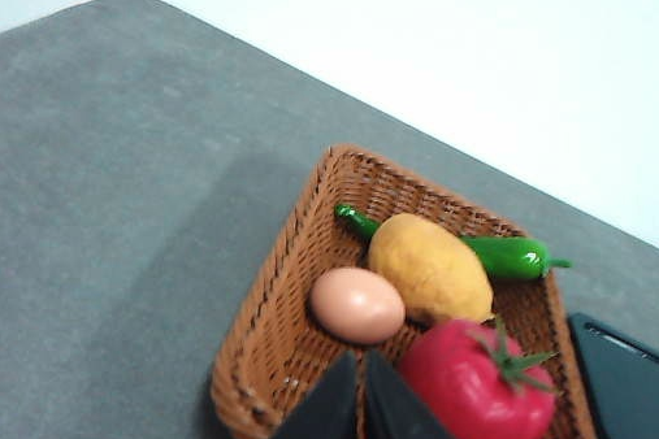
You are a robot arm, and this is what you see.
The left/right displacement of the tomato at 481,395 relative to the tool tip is 56 mm to the right.
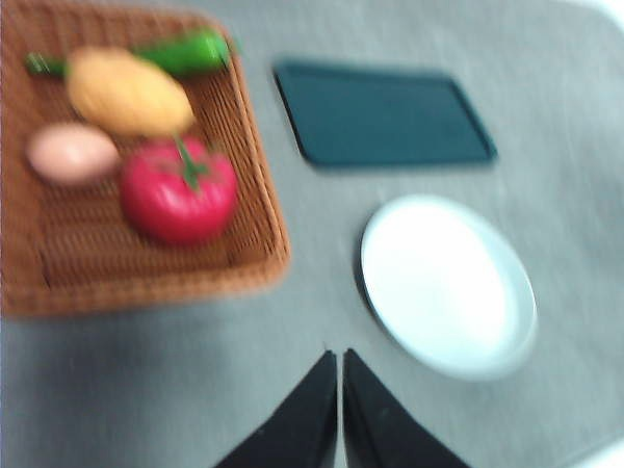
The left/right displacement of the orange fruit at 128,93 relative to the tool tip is 165 mm to the left.
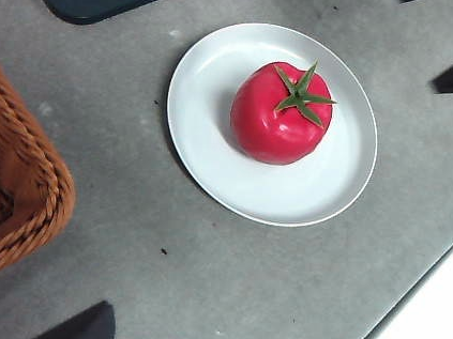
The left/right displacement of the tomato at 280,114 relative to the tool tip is 13 mm to the left.
